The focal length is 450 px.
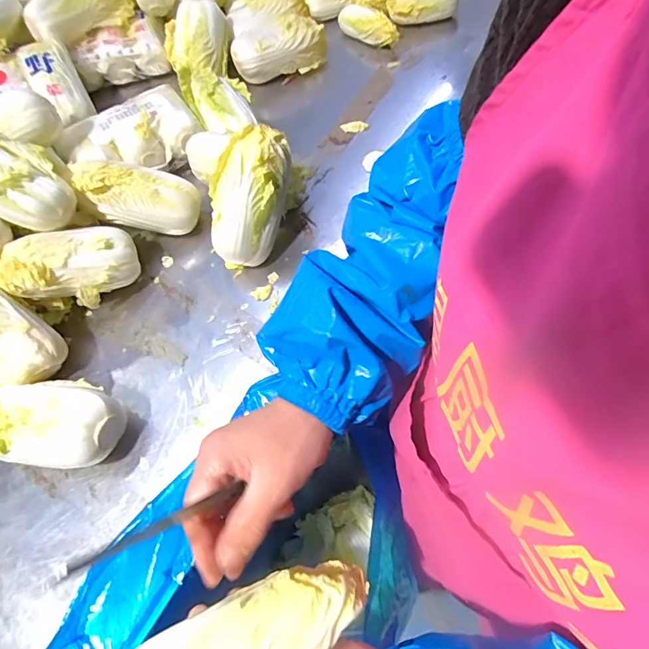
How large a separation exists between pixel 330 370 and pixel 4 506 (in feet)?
1.33

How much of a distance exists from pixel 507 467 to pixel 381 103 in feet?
2.25

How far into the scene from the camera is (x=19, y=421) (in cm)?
46.0

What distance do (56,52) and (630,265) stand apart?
86.7cm

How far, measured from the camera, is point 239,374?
0.53 meters

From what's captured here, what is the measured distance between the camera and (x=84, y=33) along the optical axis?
75.6 cm

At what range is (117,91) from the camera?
0.82m

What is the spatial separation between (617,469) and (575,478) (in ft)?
0.05

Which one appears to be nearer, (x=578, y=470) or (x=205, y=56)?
(x=578, y=470)

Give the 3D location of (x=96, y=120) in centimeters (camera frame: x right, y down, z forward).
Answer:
(-31.4, -28.7, 65.9)

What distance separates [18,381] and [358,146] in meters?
0.53

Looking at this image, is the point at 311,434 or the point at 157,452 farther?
the point at 157,452

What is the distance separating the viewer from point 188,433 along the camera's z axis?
49.9cm

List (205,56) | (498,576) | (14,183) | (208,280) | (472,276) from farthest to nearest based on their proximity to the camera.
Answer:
(205,56) > (208,280) > (14,183) > (498,576) > (472,276)

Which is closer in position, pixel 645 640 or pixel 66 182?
pixel 645 640

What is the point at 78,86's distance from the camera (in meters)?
0.72

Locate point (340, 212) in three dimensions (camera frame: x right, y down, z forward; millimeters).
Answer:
(25, -157, 624)

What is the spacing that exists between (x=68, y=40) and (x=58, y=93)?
124 mm

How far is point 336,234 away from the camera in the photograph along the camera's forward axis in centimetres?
60.1

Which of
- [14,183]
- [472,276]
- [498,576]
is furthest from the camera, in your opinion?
[14,183]

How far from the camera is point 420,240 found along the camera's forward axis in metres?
0.32

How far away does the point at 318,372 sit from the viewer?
0.998 ft

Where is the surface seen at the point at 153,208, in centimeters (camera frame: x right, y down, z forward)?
(-21.2, -14.7, 58.8)
